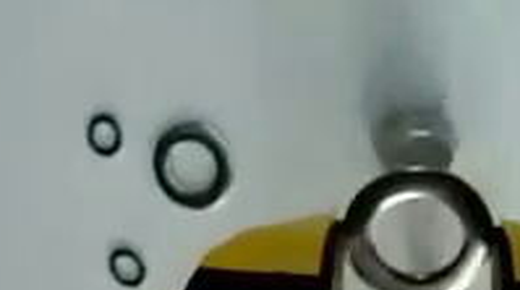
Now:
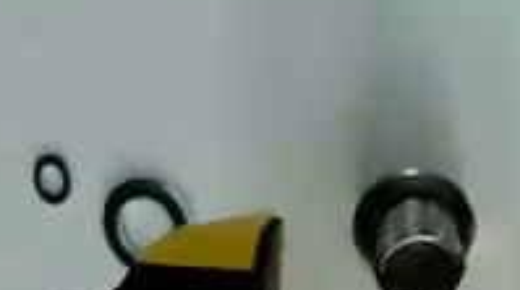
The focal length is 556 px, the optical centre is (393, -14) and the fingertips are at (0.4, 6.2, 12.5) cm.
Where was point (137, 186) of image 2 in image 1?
[183, 131]
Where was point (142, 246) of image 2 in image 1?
[189, 183]
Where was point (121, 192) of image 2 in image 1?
[169, 137]
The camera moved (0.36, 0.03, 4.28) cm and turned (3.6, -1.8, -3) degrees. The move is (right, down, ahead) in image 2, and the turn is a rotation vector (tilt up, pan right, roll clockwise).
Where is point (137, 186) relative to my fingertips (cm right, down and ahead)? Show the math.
In image 1: (183, 131)
Lens distortion: too large to triangulate
Estimated depth ~ 16.8 cm
Right of the camera ~ -8.8 cm
Down from the camera ~ 6.9 cm
Offset = (right, down, depth) - fingertips = (-8.8, 6.9, 16.8) - (0.4, 6.2, 12.5) = (-9.2, 0.7, 4.3) cm
Is that point where the fingertips would close? no
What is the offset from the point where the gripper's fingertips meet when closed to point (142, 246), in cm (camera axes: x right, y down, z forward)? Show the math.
In image 1: (189, 183)
Lens distortion: too large to triangulate
Estimated depth ~ 16.3 cm
Right of the camera ~ -8.7 cm
Down from the camera ~ 9.0 cm
Offset = (right, down, depth) - fingertips = (-8.7, 9.0, 16.3) - (0.4, 6.2, 12.5) = (-9.1, 2.8, 3.8) cm
Is that point where the fingertips would close? no
